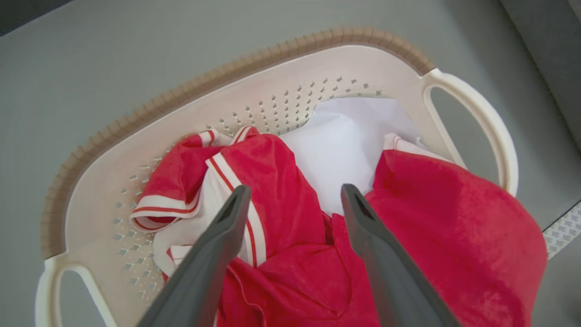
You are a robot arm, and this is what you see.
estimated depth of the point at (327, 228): 21.8 centimeters
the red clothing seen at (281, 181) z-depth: 20.6 centimeters
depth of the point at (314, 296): 17.7 centimeters
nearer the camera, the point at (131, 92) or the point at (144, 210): the point at (144, 210)
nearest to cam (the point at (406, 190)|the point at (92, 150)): the point at (92, 150)
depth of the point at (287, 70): 17.9 centimeters
